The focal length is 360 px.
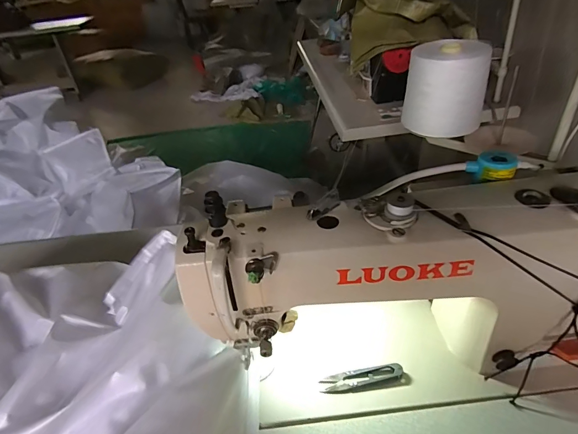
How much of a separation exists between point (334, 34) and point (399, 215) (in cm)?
198.1

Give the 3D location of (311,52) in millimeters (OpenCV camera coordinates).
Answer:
(117, -842, 1862)

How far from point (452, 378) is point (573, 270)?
0.19 metres

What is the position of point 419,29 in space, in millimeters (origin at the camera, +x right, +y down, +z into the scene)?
(390, -562, 1089)

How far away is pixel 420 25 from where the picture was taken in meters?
1.08

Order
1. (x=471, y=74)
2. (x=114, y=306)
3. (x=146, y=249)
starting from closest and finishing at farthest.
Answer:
(x=114, y=306) → (x=146, y=249) → (x=471, y=74)

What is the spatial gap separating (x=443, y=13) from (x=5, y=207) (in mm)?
1706

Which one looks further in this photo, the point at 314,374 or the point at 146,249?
the point at 146,249

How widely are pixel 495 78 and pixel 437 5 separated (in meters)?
0.28

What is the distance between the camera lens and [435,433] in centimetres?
39.9

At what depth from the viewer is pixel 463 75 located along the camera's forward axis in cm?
68.2

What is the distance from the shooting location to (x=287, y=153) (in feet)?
9.06

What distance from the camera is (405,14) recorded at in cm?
105.4

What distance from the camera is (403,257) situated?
334 mm

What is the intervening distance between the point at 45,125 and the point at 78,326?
1470 millimetres

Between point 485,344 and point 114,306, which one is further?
point 114,306

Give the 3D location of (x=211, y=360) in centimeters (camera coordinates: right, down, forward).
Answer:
(-10.1, 18.7, 47.5)

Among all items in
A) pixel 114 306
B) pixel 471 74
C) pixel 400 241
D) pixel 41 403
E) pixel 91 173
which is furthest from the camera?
pixel 91 173

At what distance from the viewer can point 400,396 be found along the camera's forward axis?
43.3cm

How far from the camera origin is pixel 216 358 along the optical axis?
1.569ft

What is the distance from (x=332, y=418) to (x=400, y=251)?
0.23 meters

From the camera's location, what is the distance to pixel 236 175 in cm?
176.9

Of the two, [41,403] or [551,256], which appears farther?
[41,403]
